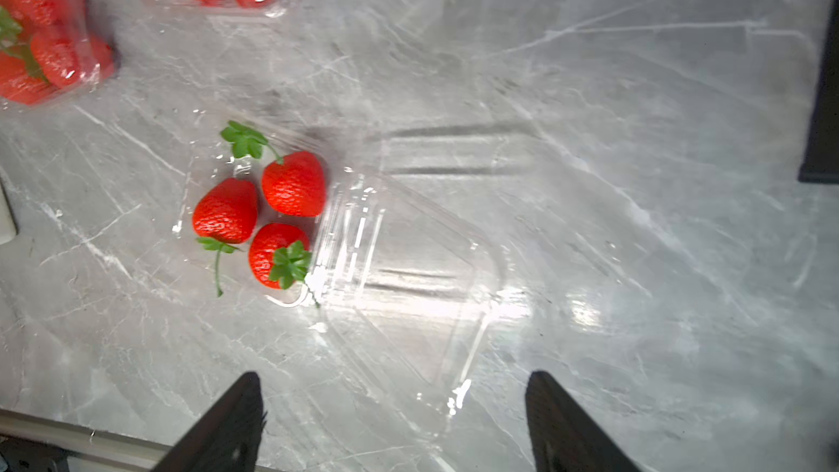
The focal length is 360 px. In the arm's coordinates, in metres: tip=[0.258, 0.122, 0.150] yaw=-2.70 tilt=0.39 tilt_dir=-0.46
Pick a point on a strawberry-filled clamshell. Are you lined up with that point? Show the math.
Strawberry-filled clamshell: at (378, 277)
Going straight down, the gripper lands at: (452, 236)
Gap right in the image ≈ -0.049 m
Gap up in the image ≈ -0.030 m
Image right, in the arm's axes = (cos(yaw), sin(yaw)) = (cos(-2.70), sin(-2.70)) = (-0.904, -0.427)
Image up, in the arm's axes = (-sin(yaw), cos(yaw)) = (0.427, -0.904)
Move = gap right * image right + gap up * image up = -0.049 * (-0.904, -0.427) + (-0.030) * (0.427, -0.904) = (0.031, 0.048) m
Target = tip + move = (0.258, 0.122) + (0.031, 0.048) = (0.289, 0.170) m
Length of the move = sqrt(0.031^2 + 0.048^2) = 0.057 m
Lined up (within 0.02 m)? 0.057 >= 0.02, so no
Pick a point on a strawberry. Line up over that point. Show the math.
Strawberry: at (228, 209)
Going straight down, the gripper lands at: (452, 236)
Gap right in the image ≈ -0.141 m
Gap up in the image ≈ 0.013 m
Image right, in the arm's axes = (cos(yaw), sin(yaw)) = (cos(-2.70), sin(-2.70)) = (-0.904, -0.427)
Image up, in the arm's axes = (-sin(yaw), cos(yaw)) = (0.427, -0.904)
Move = gap right * image right + gap up * image up = -0.141 * (-0.904, -0.427) + 0.013 * (0.427, -0.904) = (0.133, 0.048) m
Target = tip + move = (0.258, 0.122) + (0.133, 0.048) = (0.391, 0.170) m
Length of the move = sqrt(0.133^2 + 0.048^2) = 0.141 m
Lined up before moving (within 0.02 m)? 0.141 >= 0.02, so no
